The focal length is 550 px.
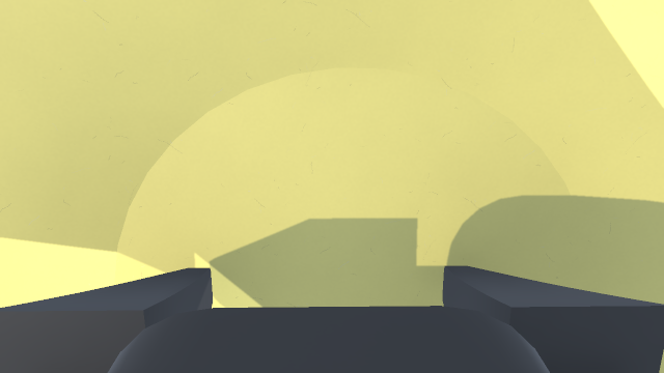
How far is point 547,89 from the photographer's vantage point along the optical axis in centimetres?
12.6

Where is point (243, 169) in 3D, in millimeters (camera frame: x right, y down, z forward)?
(-22, -4, 136)

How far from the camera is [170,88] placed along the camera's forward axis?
12.6cm

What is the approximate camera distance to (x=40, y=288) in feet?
0.458

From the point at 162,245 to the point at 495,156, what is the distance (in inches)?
3.41

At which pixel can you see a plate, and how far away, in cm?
(331, 146), 13.4 cm

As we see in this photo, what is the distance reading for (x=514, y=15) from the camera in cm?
11.8

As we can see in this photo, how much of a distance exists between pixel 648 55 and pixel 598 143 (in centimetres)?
2.2

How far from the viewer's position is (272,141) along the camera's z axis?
0.438 ft

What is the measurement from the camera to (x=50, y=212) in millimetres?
133

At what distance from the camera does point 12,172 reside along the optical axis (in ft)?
0.415

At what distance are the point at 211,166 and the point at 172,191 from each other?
0.039ft

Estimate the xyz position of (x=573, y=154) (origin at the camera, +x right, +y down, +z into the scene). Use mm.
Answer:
(58, -8, 133)

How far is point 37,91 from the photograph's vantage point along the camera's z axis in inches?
4.71
